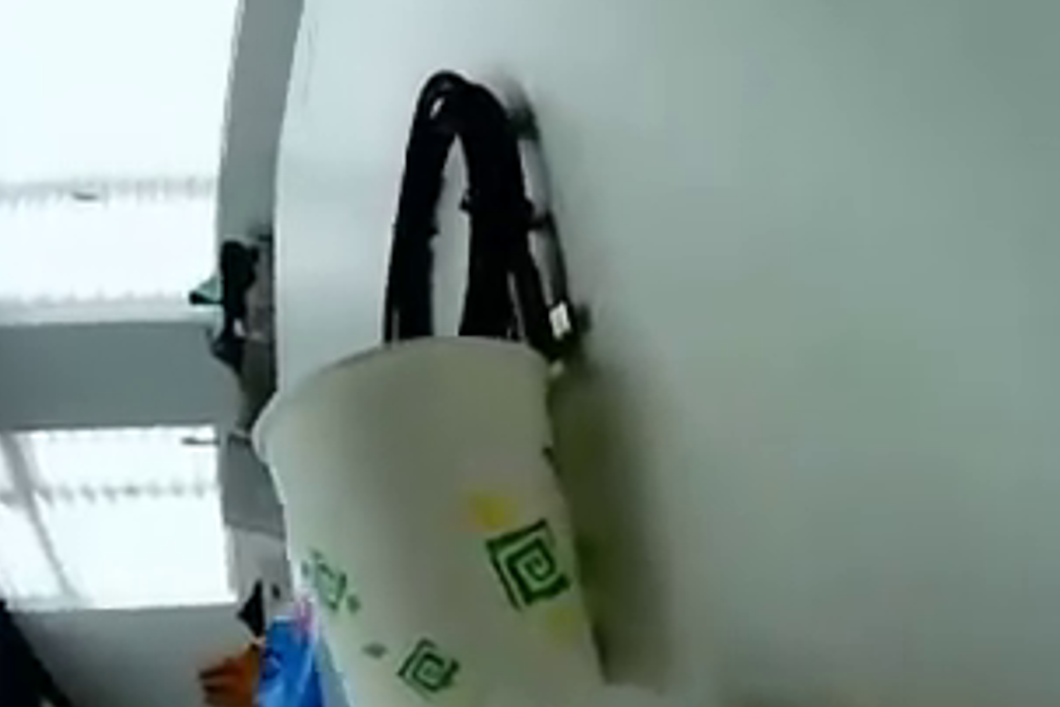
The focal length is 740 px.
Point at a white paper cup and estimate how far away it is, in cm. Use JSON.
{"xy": [432, 540], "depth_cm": 13.7}
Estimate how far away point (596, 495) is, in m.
0.18
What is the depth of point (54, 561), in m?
3.31
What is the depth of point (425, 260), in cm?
28.5
